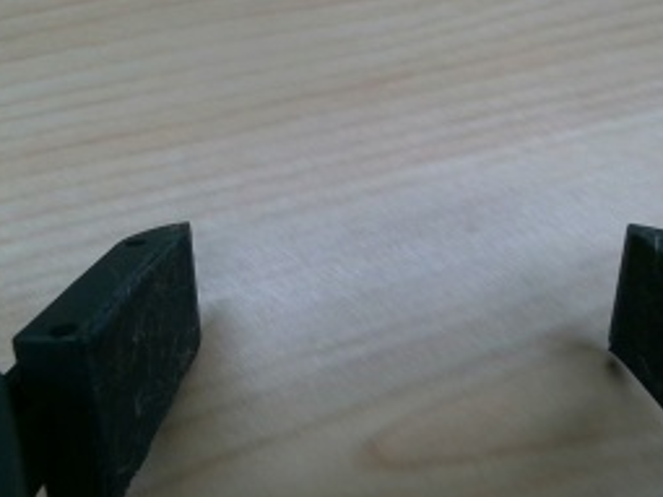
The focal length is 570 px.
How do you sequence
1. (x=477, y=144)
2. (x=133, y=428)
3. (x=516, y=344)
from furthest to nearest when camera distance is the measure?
(x=477, y=144), (x=516, y=344), (x=133, y=428)

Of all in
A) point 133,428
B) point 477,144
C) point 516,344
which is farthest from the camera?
point 477,144

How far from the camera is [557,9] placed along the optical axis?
0.483 feet

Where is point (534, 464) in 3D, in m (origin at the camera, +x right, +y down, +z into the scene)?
(0.035, 0.037, 0.097)

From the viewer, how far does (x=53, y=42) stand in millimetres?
142

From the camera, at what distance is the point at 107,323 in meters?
0.065

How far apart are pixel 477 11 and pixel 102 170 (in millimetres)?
103

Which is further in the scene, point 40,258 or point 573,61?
point 573,61

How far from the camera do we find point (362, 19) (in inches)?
5.72

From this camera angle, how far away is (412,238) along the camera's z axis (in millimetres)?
117

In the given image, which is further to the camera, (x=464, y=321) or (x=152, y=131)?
(x=152, y=131)

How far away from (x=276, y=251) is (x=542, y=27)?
0.093 metres

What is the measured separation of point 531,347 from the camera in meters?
0.106

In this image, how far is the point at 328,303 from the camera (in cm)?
11.0

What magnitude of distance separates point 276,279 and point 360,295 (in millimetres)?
17

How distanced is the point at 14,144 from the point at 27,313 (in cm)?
4.2

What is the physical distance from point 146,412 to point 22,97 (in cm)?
9.5

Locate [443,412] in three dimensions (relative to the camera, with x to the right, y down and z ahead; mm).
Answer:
(20, 29, 101)

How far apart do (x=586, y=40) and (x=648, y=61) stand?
0.016m

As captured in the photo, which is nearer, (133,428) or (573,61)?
(133,428)

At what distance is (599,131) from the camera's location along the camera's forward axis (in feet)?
0.422

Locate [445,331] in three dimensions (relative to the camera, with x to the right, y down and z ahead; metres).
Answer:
(0.022, 0.016, 0.108)

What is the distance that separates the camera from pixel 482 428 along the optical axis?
3.92 inches
